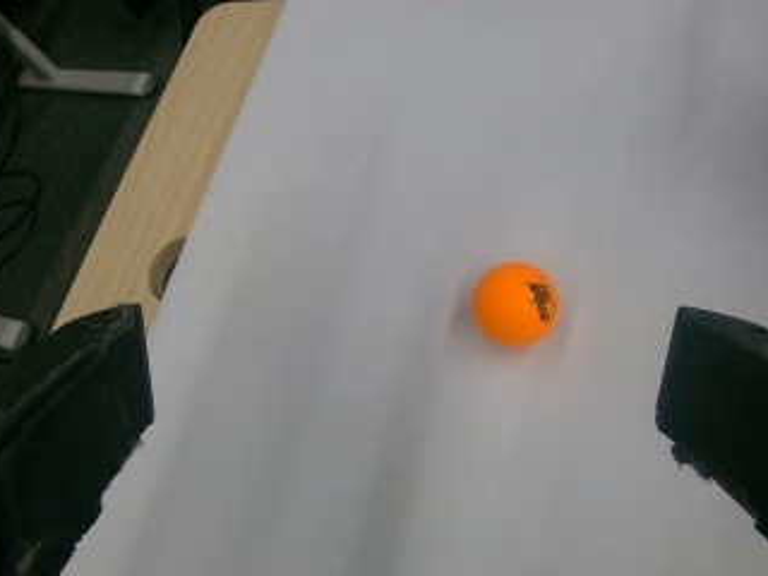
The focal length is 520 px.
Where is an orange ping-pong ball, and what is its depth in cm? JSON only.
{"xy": [514, 306], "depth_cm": 23.1}
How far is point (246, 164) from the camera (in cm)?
35.2
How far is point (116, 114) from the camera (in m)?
1.44
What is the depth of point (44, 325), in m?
1.22
